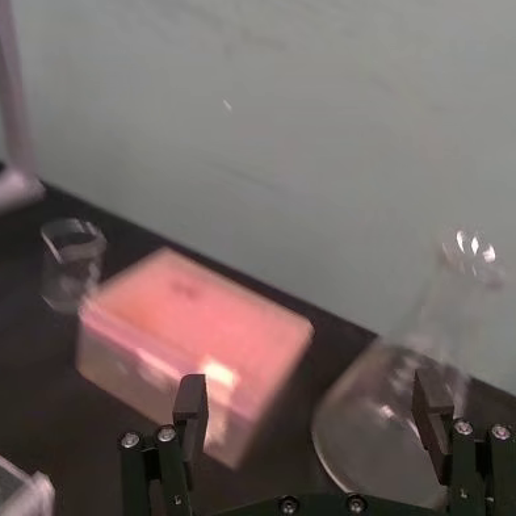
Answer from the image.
Give me the width of the pink box, please.
A: 8.3 inches
B: 4.6 inches
B
Give me the depth of the pink box.
A: 3.2 inches
B: 11.9 inches
C: 23.1 inches
D: 6.1 inches
B
